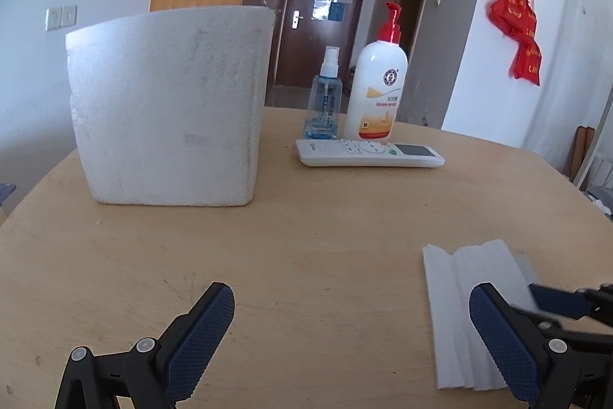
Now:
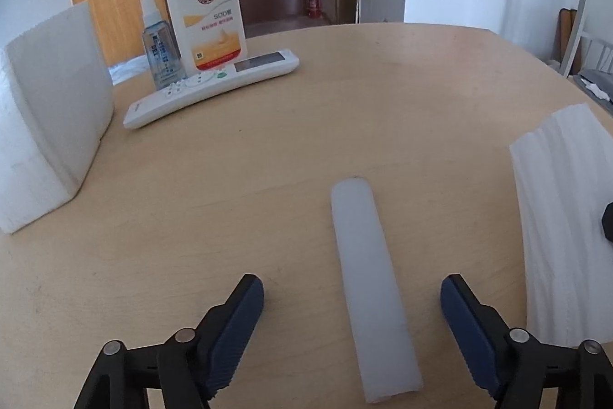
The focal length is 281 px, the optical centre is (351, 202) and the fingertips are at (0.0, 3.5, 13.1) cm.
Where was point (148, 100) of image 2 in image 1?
[324, 145]
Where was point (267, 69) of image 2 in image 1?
[424, 161]
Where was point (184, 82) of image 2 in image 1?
[358, 144]
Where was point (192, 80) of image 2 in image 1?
[366, 145]
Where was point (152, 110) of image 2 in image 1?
[335, 157]
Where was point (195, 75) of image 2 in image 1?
[364, 141]
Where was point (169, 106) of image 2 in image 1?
[350, 160]
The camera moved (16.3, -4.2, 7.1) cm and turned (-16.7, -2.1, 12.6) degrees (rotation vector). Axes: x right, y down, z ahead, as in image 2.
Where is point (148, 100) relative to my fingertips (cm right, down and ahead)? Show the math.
Same point in image 1: (324, 145)
Lens distortion: too large to triangulate
Estimated depth ≈ 21.5 cm
Right of the camera ≈ -20.4 cm
Down from the camera ≈ -10.3 cm
Offset = (right, down, depth) - fingertips = (-20.4, -10.3, 21.5) - (0.0, 3.5, 13.1) = (-20.4, -13.8, 8.4) cm
Would the fingertips close on that exact spot? no
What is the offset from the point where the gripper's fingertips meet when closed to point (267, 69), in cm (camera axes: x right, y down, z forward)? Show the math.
Same point in image 1: (424, 161)
Lens distortion: too large to triangulate
Estimated depth ≈ 24.1 cm
Right of the camera ≈ -8.1 cm
Down from the camera ≈ -12.8 cm
Offset = (right, down, depth) - fingertips = (-8.1, -12.8, 24.1) - (0.0, 3.5, 13.1) = (-8.1, -16.3, 11.0) cm
Would the fingertips close on that exact spot? no
